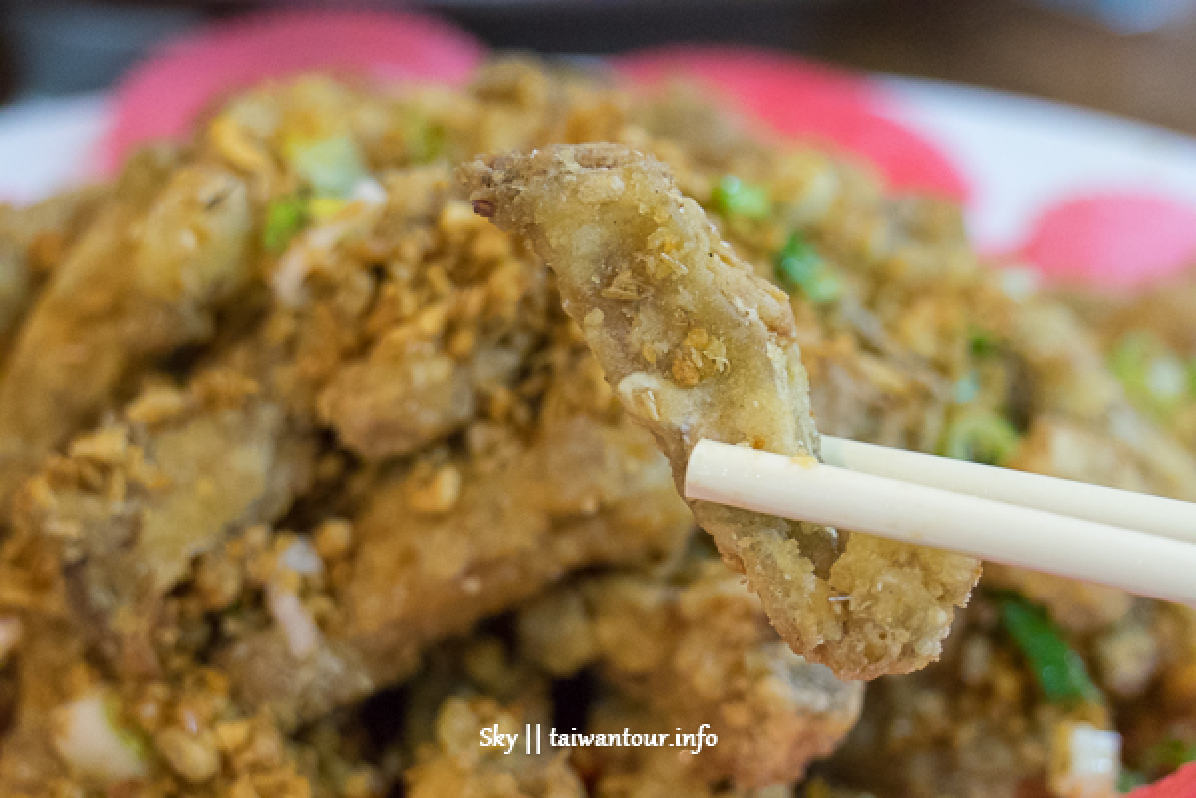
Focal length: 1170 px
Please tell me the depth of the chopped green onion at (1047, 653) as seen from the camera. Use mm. 142 mm.
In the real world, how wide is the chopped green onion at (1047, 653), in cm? 0.5 cm.
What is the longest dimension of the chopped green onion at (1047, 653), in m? 0.017 m.
